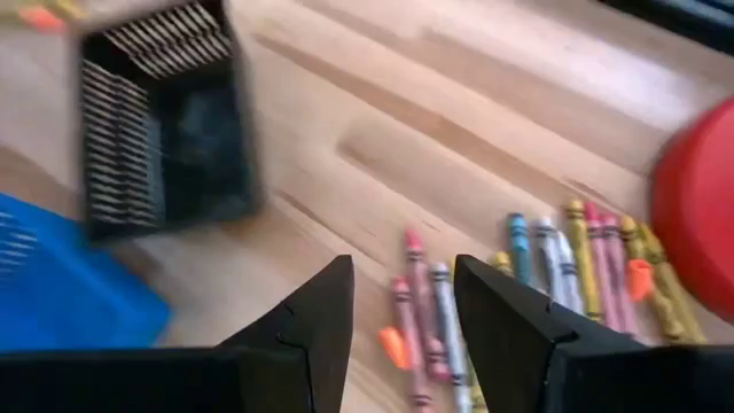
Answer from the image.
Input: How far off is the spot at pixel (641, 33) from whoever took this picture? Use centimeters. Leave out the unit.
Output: 24.6
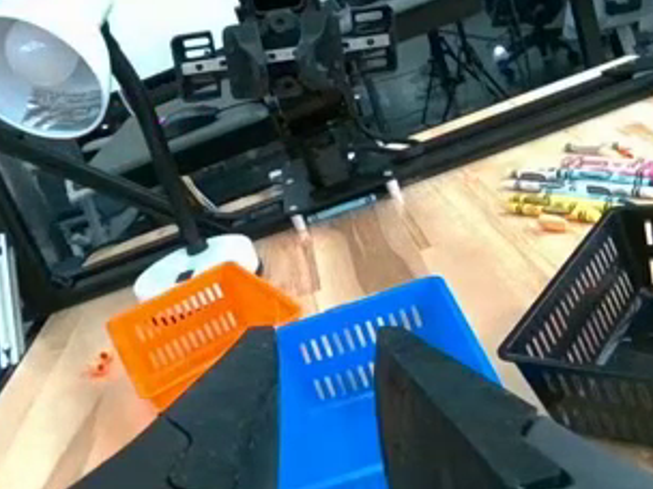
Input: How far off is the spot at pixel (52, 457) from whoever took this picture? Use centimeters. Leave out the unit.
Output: 48.5
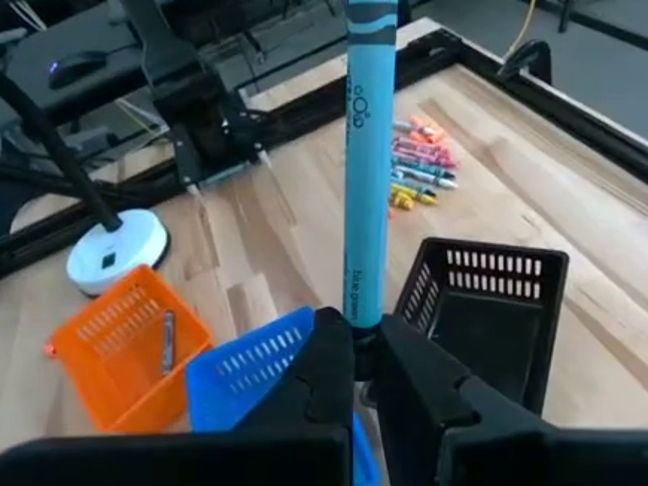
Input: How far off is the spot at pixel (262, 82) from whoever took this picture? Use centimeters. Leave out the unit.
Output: 281.7
